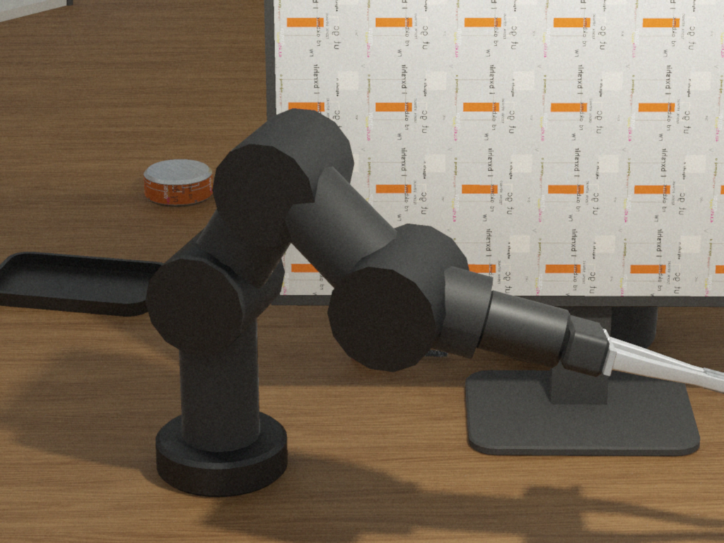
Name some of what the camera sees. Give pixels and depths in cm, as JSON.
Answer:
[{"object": "can", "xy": [178, 183], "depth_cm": 256.3}]

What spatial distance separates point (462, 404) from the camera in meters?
2.071

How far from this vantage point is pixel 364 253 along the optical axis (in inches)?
68.03

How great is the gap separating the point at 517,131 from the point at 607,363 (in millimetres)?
313

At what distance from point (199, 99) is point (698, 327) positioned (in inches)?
38.89

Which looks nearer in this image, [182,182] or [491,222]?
[491,222]

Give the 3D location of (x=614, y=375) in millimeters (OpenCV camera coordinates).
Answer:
(255, 105, 2109)

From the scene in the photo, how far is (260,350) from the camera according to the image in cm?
219.1

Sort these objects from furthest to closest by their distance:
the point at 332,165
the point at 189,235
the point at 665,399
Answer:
1. the point at 189,235
2. the point at 665,399
3. the point at 332,165

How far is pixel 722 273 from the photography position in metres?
1.981

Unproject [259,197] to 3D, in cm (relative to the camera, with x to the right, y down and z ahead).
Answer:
(-8.7, -6.3, 177.4)

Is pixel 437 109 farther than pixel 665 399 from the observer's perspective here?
No

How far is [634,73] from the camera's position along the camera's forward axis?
190.6 cm

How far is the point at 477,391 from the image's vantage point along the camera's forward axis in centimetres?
207.6

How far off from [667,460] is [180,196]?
837mm

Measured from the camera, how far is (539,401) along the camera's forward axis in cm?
205.4

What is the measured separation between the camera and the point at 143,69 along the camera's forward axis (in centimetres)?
310.3

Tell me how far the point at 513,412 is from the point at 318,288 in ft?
0.746
